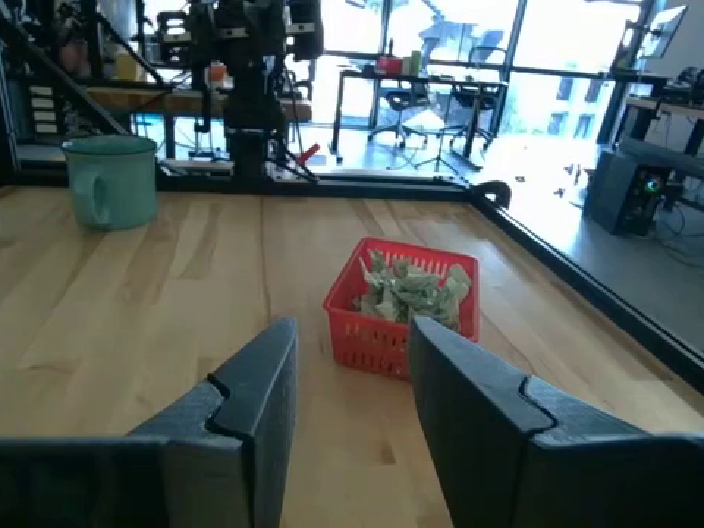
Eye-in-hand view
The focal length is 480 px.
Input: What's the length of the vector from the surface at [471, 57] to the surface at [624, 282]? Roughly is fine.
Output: About 244 centimeters, straight-line.
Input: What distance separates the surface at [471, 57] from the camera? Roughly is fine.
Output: The camera is 414 centimeters from the surface at [471, 57].
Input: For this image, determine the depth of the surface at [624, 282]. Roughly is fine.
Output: The surface at [624, 282] sits about 262 centimeters away.
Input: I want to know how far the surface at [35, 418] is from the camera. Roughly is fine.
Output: Looks like 29 centimeters.
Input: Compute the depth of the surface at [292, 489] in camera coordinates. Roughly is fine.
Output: Approximately 27 centimeters.
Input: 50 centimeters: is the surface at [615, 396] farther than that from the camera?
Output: No
